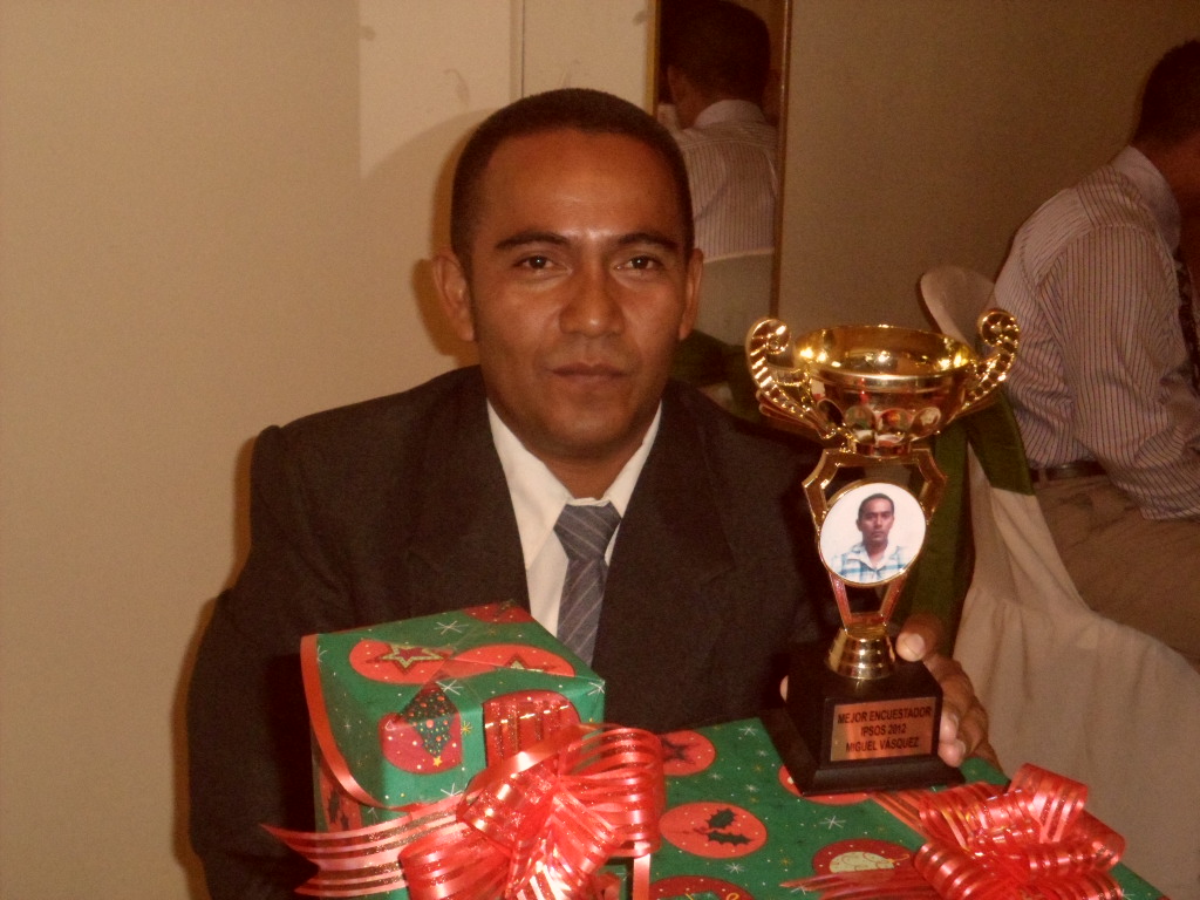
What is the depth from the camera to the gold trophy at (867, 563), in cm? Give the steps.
Edges: (882, 324), (900, 790)
True size across the line of sight ~ 22.7 cm
Size in pixels = sqrt((900 - 882)**2 + (790 - 324)**2) = 466 px
Focal length ~ 1730 px
Distance = focal length * true size / size in pixels = 1730 * 22.7 / 466 = 84.3 cm
